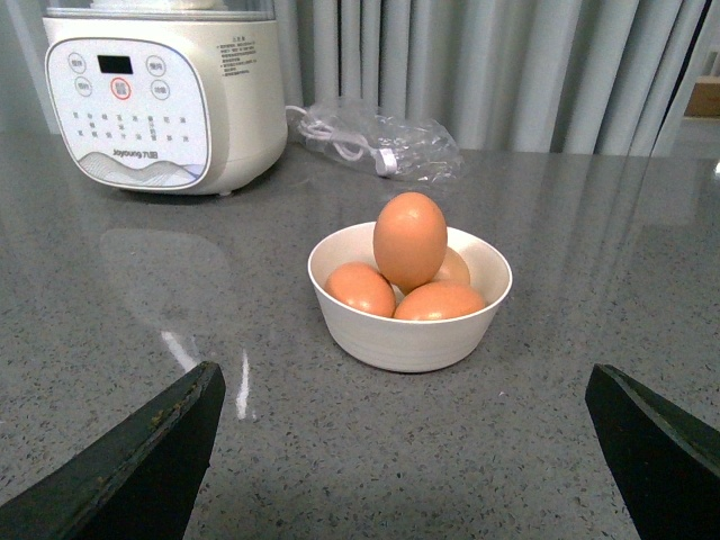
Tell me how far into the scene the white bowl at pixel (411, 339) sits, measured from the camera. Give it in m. roughly 0.225 m
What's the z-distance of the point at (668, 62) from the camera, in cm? roughly 59.6 cm
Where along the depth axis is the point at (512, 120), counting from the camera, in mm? roughly 679 mm
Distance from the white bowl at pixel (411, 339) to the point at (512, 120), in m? roughly 0.566 m
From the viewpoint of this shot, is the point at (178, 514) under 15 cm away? yes
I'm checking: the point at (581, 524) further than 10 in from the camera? no
